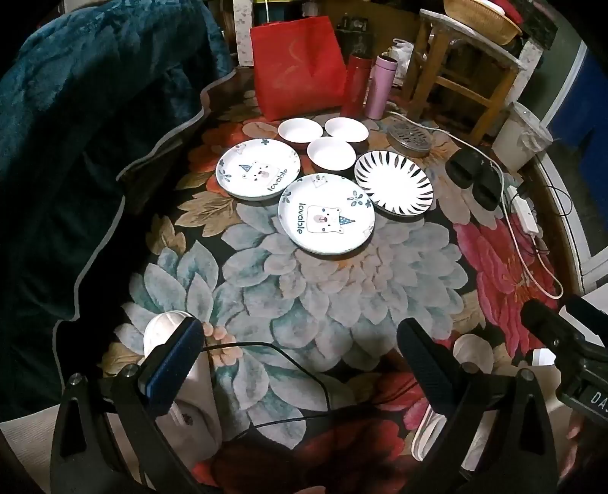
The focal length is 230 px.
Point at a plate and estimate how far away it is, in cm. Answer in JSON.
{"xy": [326, 213], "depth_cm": 46.0}
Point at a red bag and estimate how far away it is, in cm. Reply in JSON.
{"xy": [298, 65], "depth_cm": 44.7}
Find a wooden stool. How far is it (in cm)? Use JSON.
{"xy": [425, 69], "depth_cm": 46.7}
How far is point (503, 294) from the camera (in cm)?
40.9
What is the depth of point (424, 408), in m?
0.311
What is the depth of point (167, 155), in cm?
52.2
